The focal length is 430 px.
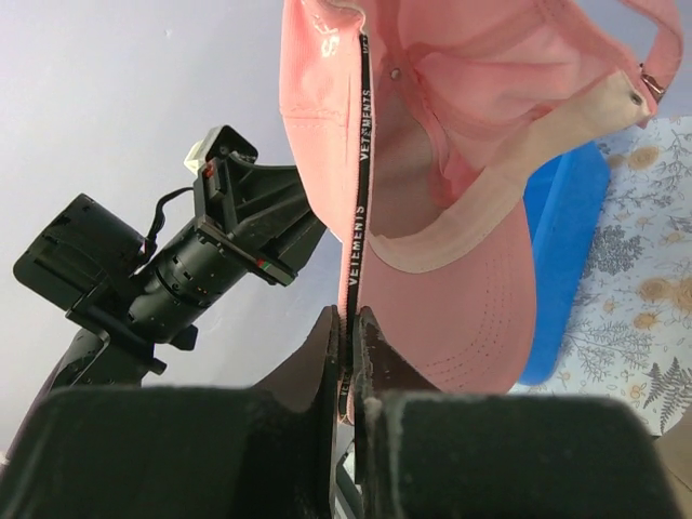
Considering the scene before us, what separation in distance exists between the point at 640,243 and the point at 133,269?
55.5cm

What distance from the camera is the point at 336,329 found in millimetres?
122

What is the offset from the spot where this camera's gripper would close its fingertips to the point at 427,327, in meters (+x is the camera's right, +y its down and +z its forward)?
(0.037, 0.011, 0.051)

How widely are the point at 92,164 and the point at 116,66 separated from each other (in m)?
0.138

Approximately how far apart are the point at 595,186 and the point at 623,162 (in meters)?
0.074

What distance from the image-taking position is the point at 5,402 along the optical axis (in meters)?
0.606

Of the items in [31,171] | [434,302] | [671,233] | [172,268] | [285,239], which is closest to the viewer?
[434,302]

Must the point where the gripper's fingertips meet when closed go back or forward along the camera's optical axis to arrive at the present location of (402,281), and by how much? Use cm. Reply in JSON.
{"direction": "forward", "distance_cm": 4.8}

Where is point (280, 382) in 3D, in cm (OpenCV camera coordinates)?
(-1.4, 2.3, 8.4)

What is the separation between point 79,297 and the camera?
0.961 ft

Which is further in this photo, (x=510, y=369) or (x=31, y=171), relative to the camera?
(x=31, y=171)

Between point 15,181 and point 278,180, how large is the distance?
1.588ft

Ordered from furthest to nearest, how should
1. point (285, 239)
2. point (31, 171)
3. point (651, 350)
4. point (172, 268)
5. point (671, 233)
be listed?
point (31, 171) > point (671, 233) > point (651, 350) > point (172, 268) > point (285, 239)

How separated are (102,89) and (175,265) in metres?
0.427

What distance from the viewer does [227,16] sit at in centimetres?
61.0

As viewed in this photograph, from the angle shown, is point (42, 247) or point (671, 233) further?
point (671, 233)

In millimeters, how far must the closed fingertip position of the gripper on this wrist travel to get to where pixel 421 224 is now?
87

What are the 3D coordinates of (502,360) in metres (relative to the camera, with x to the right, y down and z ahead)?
(0.077, 0.049, 0.213)

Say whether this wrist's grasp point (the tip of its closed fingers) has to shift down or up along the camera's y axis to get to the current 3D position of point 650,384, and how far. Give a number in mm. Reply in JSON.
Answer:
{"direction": "down", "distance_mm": 105}

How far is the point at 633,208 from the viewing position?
0.545m

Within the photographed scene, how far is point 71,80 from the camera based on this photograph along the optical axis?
0.558 metres

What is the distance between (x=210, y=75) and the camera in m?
0.617

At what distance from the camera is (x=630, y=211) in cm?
54.4

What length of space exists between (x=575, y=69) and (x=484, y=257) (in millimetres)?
98

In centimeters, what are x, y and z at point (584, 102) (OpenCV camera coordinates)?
(11.4, -7.9, 20.4)

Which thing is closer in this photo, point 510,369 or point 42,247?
point 510,369

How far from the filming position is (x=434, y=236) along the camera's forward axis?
215 millimetres
